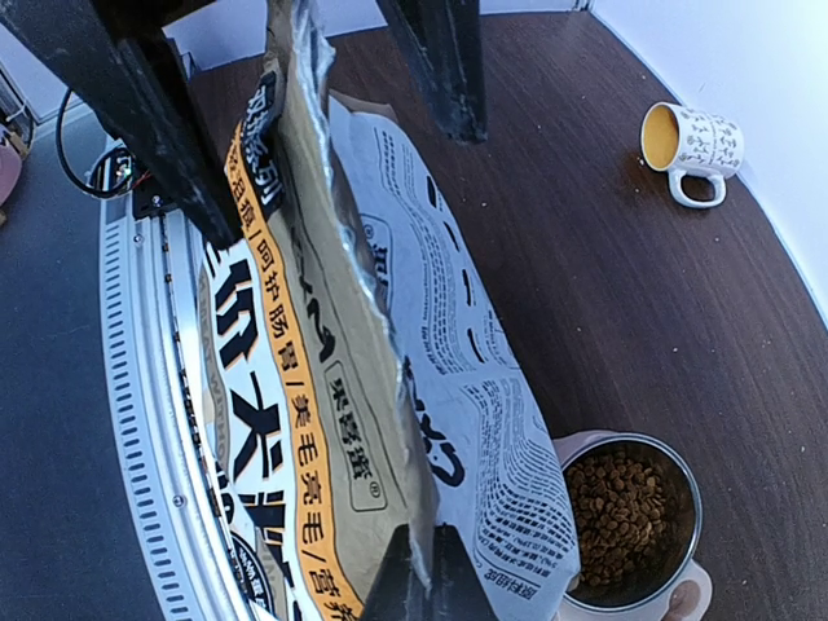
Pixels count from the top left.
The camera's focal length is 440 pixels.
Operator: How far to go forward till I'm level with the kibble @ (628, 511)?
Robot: 5.1 inches
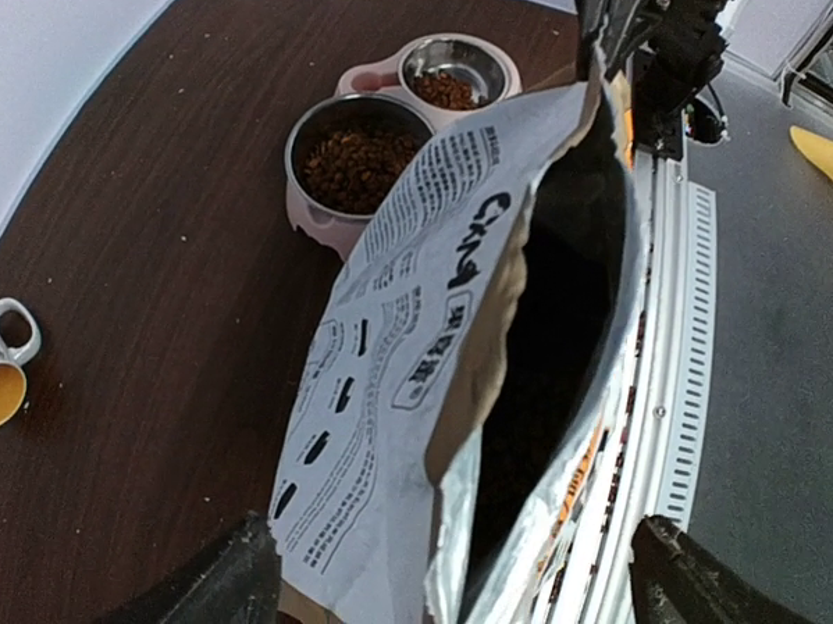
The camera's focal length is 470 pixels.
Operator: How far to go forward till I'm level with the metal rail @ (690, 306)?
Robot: 13.3 inches
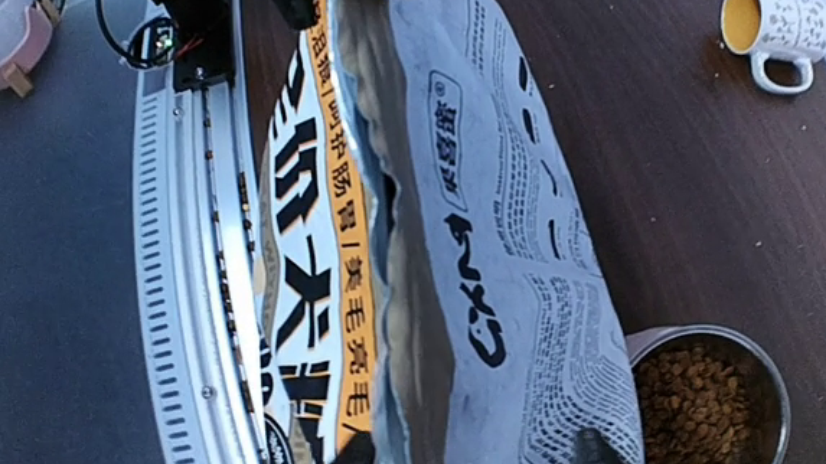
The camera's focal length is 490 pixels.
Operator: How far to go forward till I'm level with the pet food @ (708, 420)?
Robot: 5.0 inches
